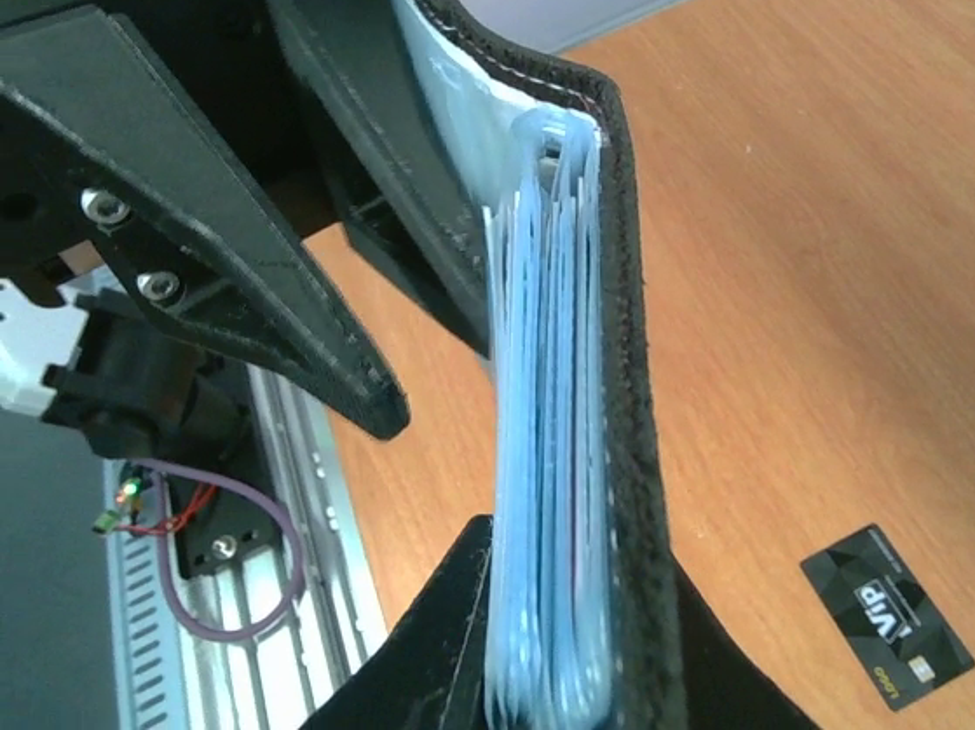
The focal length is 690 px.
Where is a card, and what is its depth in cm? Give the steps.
Position in the image: (900, 638)
Endpoints: (848, 640), (924, 591)
Span in the image = √((924 - 848)² + (640 - 591)²) = 90 px
Real span ≈ 5.2 cm
Distance from the camera = focal length · real span / span in the image = 690 · 5.2 / 90 = 39.9 cm
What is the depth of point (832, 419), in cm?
44.2
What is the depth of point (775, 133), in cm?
57.2
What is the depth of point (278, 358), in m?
0.118
